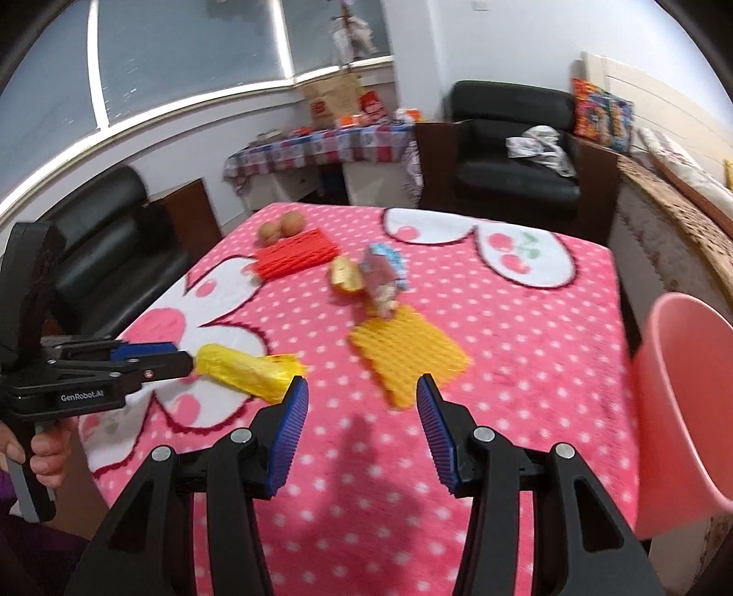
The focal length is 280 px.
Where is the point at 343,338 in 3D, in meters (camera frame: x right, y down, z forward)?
(-0.016, 0.021, 0.219)

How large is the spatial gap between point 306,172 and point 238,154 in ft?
1.620

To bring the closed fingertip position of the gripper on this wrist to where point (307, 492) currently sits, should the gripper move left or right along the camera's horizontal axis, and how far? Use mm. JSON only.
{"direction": "left", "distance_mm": 33}

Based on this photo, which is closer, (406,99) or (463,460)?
(463,460)

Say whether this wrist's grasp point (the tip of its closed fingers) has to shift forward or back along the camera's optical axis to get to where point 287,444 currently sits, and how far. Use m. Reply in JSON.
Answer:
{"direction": "back", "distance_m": 0.045}

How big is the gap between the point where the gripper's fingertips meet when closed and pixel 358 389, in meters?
0.055

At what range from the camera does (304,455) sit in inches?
5.90

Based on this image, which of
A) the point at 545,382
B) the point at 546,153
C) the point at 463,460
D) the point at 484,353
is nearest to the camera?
the point at 463,460

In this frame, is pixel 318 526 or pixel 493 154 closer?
pixel 318 526

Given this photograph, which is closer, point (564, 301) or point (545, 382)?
point (545, 382)

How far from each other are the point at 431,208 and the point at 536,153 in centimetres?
57.8

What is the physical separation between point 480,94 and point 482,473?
174.4cm

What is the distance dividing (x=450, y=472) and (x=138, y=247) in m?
1.417

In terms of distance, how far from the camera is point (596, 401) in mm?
133

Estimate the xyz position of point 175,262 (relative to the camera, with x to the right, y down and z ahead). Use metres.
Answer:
(-0.661, -0.174, 0.818)

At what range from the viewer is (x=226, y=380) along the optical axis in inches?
7.21

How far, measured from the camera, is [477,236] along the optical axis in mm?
295

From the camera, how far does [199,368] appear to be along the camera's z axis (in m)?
0.189

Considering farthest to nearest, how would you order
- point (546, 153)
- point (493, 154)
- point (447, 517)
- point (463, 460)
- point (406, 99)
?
point (406, 99)
point (493, 154)
point (546, 153)
point (447, 517)
point (463, 460)

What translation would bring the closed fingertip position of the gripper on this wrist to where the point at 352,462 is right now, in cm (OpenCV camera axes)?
(-0.8, 4.9, 1.4)

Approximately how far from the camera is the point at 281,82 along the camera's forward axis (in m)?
1.639

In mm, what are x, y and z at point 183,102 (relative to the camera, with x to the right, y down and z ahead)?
(-1099, -1266, 1081)

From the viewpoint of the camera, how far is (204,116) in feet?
4.135

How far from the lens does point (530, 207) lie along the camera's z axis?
0.956 metres

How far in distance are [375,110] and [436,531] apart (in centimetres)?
206.3

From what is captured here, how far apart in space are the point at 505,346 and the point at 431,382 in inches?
4.32

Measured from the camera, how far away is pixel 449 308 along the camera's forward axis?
0.744ft
